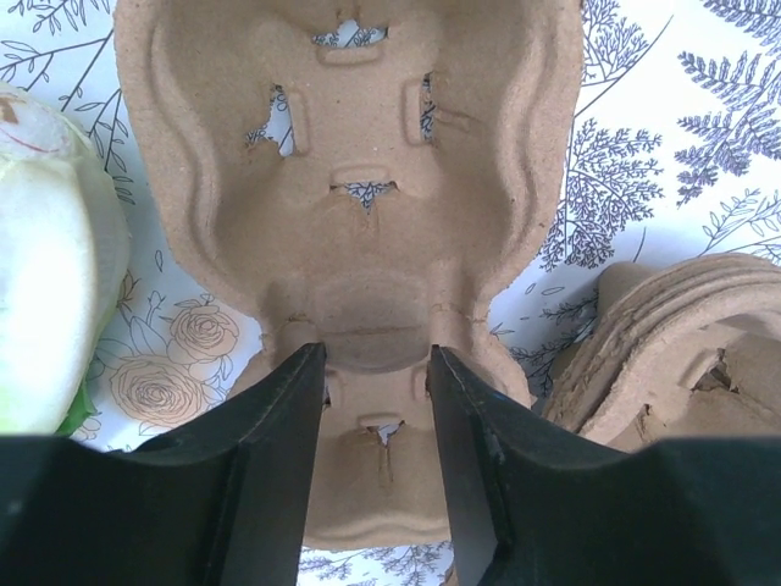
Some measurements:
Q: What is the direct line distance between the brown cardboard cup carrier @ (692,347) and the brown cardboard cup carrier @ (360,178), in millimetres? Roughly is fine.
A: Around 148 millimetres
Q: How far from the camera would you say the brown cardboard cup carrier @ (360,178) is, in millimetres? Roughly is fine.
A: Around 157 millimetres
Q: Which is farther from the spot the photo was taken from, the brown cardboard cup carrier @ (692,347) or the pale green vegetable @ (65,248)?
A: The brown cardboard cup carrier
